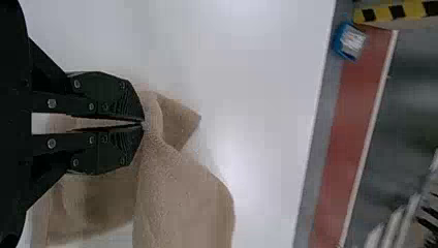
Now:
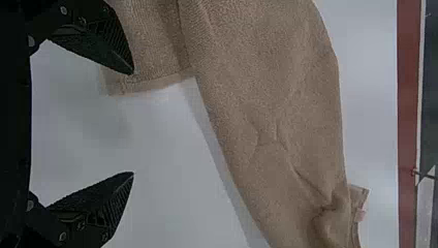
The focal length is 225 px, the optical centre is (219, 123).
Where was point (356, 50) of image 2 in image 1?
[264, 202]
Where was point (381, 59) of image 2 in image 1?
[285, 207]
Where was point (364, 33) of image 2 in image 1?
[273, 190]
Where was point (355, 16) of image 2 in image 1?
[268, 179]
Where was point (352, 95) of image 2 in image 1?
[253, 233]
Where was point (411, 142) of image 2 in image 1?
[341, 221]
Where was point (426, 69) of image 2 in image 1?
[366, 163]
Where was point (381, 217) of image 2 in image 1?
out of view
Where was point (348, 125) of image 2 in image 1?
out of view
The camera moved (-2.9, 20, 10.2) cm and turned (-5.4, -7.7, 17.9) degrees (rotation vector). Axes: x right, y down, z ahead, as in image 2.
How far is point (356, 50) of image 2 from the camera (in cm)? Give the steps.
Same point in image 1: (264, 202)
Lens distortion: small
Without the rotation = (264, 202) rotated by (5.4, 7.7, -17.9) degrees = (314, 160)
Shift in y = 160 - 50 = 110 px
Pixels from centre = 160 - 123 = 37 px
Depth = (focal length * move down - pixels from centre * move ahead) / shift = (225 * 20 - 37 * 10.2) / 110 = (4500 - 377.4) / 110 = 4122.6 / 110 = 37.5 cm
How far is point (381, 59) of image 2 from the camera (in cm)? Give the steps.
Same point in image 1: (285, 207)
Lens distortion: small
Without the rotation = (285, 207) rotated by (5.4, 7.7, -17.9) degrees = (337, 158)
Shift in y = 158 - 59 = 99 px
Pixels from centre = 158 - 123 = 35 px
Depth = (focal length * move down - pixels from centre * move ahead) / shift = (225 * 20 - 35 * 10.2) / 99 = (4500 - 357) / 99 = 4143 / 99 = 41.8 cm
